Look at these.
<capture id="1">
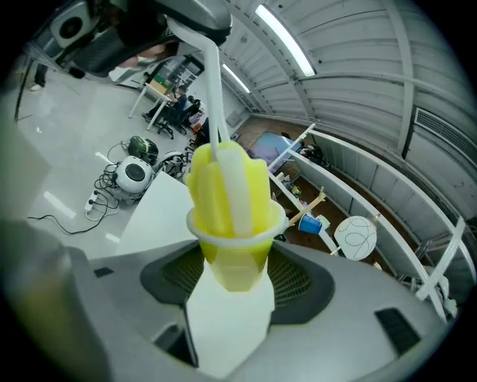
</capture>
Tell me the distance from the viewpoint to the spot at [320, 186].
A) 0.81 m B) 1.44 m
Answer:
B
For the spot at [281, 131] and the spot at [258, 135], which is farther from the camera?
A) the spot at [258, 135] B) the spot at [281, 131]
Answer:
A
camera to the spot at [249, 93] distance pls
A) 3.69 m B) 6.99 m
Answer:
A
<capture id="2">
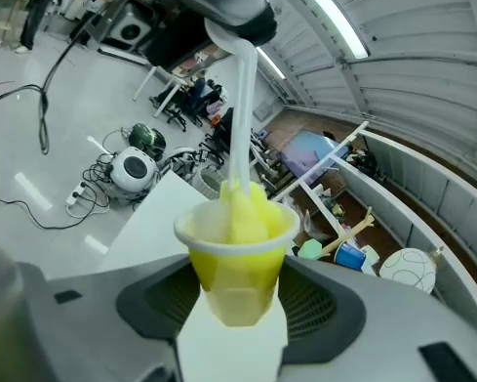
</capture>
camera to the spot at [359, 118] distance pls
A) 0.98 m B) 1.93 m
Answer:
B
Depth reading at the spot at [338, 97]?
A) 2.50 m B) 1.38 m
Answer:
A
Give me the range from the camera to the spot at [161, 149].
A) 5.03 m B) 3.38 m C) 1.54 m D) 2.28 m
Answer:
C
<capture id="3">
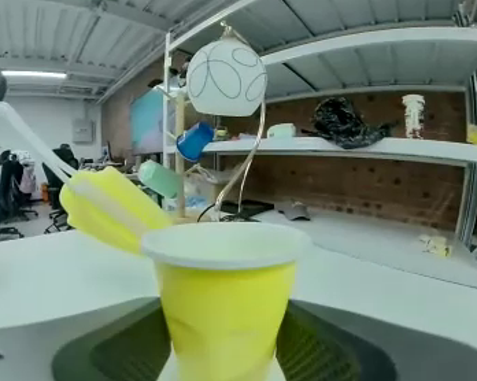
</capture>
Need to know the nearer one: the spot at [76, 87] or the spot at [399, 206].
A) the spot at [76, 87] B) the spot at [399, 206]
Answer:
B
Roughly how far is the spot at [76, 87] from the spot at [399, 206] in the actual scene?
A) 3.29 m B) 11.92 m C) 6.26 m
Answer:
C
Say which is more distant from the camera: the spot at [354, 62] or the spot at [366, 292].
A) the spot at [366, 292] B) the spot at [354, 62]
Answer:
B
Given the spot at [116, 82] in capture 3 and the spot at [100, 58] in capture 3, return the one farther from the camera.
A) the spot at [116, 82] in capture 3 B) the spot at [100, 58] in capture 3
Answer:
A
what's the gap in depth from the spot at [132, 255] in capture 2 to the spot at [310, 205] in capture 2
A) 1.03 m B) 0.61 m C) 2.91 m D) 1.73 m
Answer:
D
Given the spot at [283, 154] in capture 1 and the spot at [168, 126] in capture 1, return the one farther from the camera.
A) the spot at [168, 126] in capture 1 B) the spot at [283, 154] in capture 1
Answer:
A
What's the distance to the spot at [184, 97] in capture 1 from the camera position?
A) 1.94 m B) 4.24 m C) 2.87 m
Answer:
A
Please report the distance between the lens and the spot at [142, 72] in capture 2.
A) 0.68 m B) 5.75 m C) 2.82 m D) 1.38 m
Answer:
C
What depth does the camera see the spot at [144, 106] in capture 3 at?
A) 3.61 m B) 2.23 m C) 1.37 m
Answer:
B
